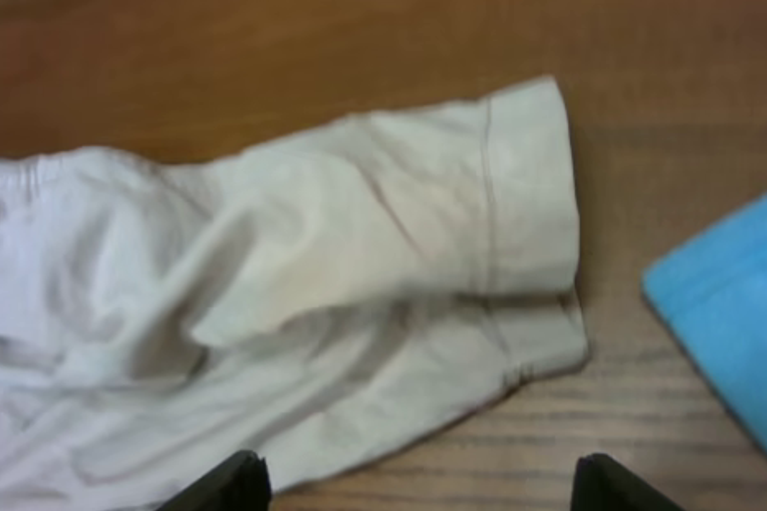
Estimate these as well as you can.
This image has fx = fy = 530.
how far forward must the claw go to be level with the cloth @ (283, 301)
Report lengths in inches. ~4.4in
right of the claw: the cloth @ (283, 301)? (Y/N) N
